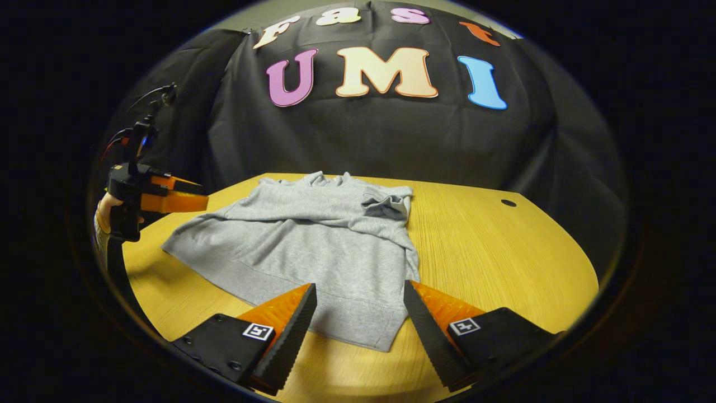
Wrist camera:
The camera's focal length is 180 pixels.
1. How far away does the table at x=503, y=263 sit from the point where this was shot in meters?
0.207
2. How far away does the sweatshirt at x=313, y=246 sit from the point where this was shot in meters?
0.262
3. How far away does pixel x=436, y=168 sit from the point where this was shot in meters?
0.602
4. How far away does pixel x=407, y=287 sit from the point where this was shot in meters?
0.142
